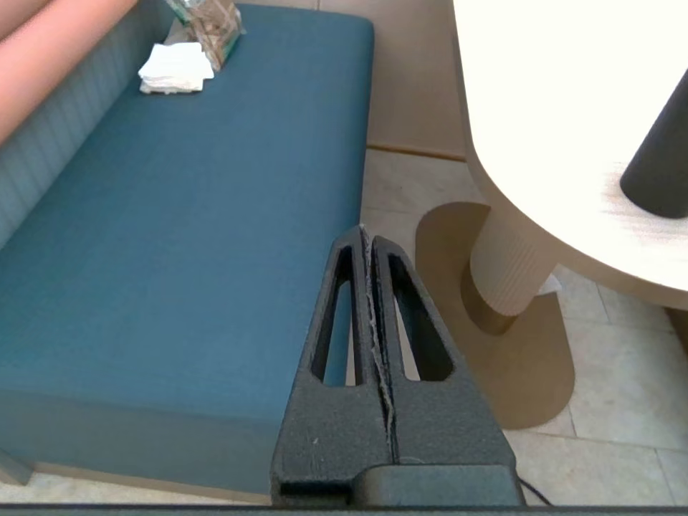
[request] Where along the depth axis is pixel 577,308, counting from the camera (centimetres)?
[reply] I'd estimate 130.2 centimetres.
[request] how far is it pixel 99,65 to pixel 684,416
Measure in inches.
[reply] Estimated: 58.1 inches.
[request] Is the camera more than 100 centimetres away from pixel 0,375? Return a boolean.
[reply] false
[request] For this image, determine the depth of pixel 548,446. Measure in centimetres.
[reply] About 103.8 centimetres from the camera.
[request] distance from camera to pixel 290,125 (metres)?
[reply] Maybe 0.920 metres.
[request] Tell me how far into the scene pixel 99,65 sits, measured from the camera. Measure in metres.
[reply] About 0.854 metres from the camera.
